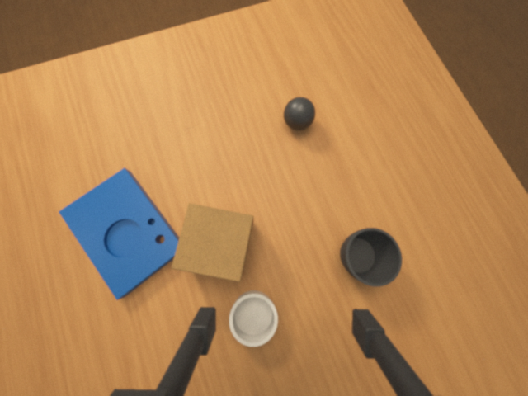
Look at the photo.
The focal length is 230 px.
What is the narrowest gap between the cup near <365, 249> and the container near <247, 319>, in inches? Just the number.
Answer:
3.3
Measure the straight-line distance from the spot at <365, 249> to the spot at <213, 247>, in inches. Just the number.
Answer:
6.8
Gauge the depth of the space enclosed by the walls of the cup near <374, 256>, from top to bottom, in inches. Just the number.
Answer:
1.4
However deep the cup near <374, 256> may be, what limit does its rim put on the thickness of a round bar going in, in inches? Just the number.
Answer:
2.1
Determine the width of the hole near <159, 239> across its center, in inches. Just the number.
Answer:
0.4
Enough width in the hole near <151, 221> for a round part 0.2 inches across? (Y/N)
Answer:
Y
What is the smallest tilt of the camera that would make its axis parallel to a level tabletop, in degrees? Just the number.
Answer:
77
